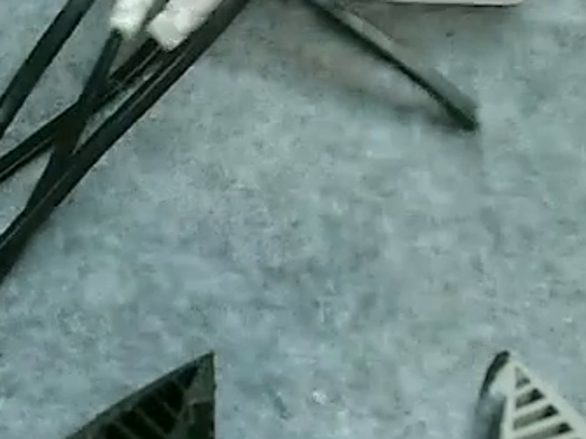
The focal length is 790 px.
Looking at this photo, what's the depth of the surface at (x=226, y=378) (cm)? Leave out the unit.
17.3
How far is the surface at (x=373, y=147) to the surface at (x=436, y=13) (cm)? Leave out the unit.
3.9
Estimate how far from the lens the surface at (x=98, y=209) is. Use cm. Leave out the unit.
19.3
Out of the surface at (x=422, y=324) and the surface at (x=6, y=67), which one is the farther away?
surface at (x=6, y=67)
